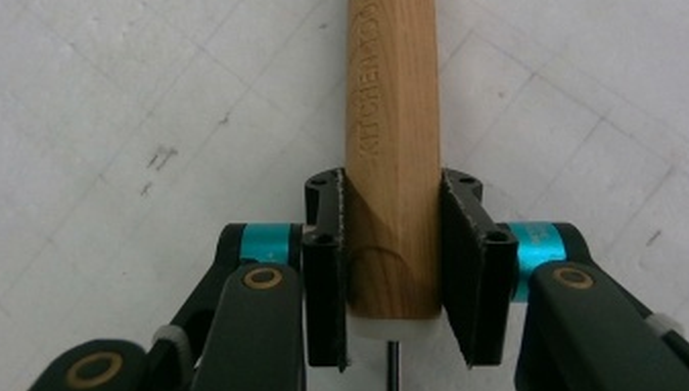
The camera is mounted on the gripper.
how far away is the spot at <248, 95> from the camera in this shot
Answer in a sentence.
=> Along the camera's viewing axis, the spot at <248, 95> is 12.1 centimetres out.
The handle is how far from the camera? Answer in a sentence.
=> The depth at the handle is 9.0 centimetres.
